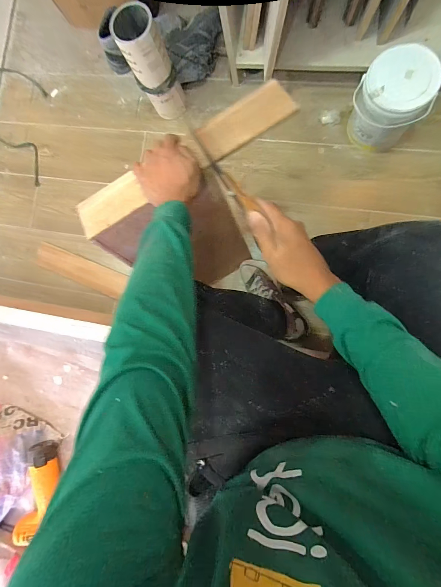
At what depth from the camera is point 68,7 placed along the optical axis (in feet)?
3.392

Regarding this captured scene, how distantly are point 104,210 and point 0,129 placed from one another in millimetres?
1059

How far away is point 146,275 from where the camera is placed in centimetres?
39.3

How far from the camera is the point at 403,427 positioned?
336 mm

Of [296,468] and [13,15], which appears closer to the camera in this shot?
[296,468]

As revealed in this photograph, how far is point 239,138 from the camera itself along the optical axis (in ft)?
1.739

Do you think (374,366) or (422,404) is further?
(374,366)

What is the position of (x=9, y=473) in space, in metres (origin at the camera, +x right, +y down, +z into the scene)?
(-0.439, 0.373, 0.617)

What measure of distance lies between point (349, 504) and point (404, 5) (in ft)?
3.658

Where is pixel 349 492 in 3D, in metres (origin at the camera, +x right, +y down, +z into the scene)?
(0.132, 0.204, 0.303)

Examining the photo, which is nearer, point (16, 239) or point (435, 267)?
point (435, 267)

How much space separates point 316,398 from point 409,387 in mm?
135

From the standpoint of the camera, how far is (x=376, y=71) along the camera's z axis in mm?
721

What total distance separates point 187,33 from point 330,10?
456mm

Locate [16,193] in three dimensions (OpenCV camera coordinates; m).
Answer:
(-0.808, -0.397, 1.157)

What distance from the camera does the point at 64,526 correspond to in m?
0.198

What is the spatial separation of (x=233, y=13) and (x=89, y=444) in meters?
1.133

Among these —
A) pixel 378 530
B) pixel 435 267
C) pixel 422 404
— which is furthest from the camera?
pixel 435 267

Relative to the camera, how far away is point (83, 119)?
1.129 meters

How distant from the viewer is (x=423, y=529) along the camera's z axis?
24.8cm

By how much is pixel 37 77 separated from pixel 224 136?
1.151m

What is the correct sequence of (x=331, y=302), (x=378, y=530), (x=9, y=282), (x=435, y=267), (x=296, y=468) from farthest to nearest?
1. (x=9, y=282)
2. (x=435, y=267)
3. (x=331, y=302)
4. (x=296, y=468)
5. (x=378, y=530)

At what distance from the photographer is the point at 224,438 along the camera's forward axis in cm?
45.7
